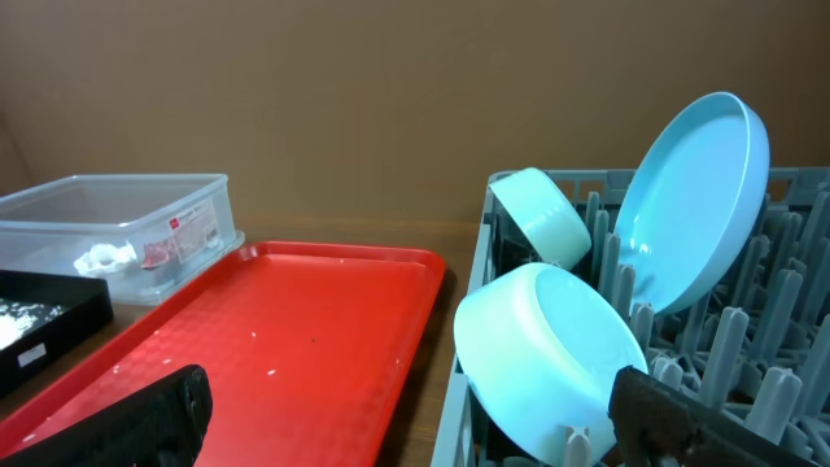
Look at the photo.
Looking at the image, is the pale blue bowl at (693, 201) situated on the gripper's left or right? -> right
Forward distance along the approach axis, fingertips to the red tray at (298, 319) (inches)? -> 11.5
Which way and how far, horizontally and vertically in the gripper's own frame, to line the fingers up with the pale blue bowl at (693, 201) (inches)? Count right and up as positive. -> [9.2, -1.9]
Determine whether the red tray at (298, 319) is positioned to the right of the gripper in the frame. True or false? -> False.
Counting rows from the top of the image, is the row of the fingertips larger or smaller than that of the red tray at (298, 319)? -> Larger.
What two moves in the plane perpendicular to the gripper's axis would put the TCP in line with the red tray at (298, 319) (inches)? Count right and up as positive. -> [-4.7, -7.7]
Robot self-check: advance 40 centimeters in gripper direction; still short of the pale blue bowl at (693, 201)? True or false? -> False.
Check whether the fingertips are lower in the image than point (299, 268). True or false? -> True.
